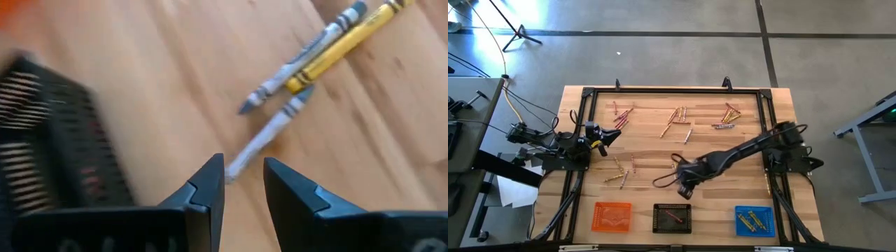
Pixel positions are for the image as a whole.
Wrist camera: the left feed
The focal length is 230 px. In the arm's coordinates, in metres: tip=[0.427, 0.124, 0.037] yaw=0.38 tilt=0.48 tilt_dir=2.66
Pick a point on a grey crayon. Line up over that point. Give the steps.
Grey crayon: pixel (269, 133)
Spot straight below the gripper: (264, 154)
Error right in the image: about 0.004 m
Error up in the image: about 0.013 m
Image right, in the arm's axes = (cos(yaw), sin(yaw)) = (cos(0.38), sin(0.38)) = (0.929, 0.371)
Image up, in the arm's axes = (-sin(yaw), cos(yaw)) = (-0.371, 0.929)
Move = error right * image right + error up * image up = 0.004 * (0.929, 0.371) + 0.013 * (-0.371, 0.929) = (-0.001, 0.014) m
New position = tip + move = (0.427, 0.124) + (-0.001, 0.014) = (0.426, 0.138) m
Length of the move = sqrt((-0.001)^2 + 0.014^2) = 0.014 m
Lined up before the move (within 0.02 m)? 0.014 < 0.02, so yes
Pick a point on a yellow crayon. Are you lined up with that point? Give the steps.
Yellow crayon: pixel (347, 42)
Spot straight below the gripper: (264, 154)
Error right in the image: about 0.048 m
Error up in the image: about 0.067 m
Image right, in the arm's axes = (cos(yaw), sin(yaw)) = (cos(0.38), sin(0.38)) = (0.929, 0.371)
Image up, in the arm's axes = (-sin(yaw), cos(yaw)) = (-0.371, 0.929)
Move = error right * image right + error up * image up = 0.048 * (0.929, 0.371) + 0.067 * (-0.371, 0.929) = (0.020, 0.080) m
New position = tip + move = (0.427, 0.124) + (0.020, 0.080) = (0.447, 0.204) m
Length of the move = sqrt(0.020^2 + 0.080^2) = 0.082 m
Lined up (within 0.02 m)? 0.082 >= 0.02, so no
